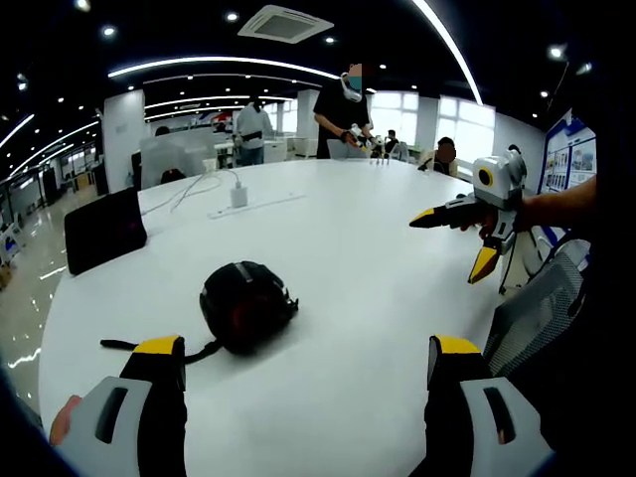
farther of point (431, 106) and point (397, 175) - Point (431, 106)
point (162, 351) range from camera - 72 millimetres
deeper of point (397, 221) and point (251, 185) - Point (251, 185)
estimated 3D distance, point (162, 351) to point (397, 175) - 1276 millimetres
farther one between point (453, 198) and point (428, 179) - Point (428, 179)
